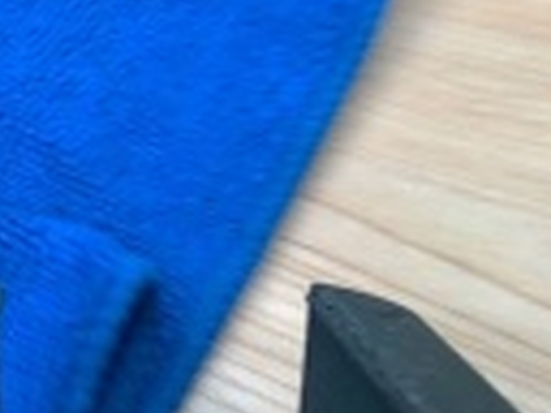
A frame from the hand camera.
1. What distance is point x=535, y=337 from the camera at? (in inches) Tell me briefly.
Its depth is about 5.5 inches.
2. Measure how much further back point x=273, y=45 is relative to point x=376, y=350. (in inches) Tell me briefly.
Point x=273, y=45 is 3.0 inches farther back.
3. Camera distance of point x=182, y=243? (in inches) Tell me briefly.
That's 5.7 inches.
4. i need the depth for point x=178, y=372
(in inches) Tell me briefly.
Maybe 5.2 inches.
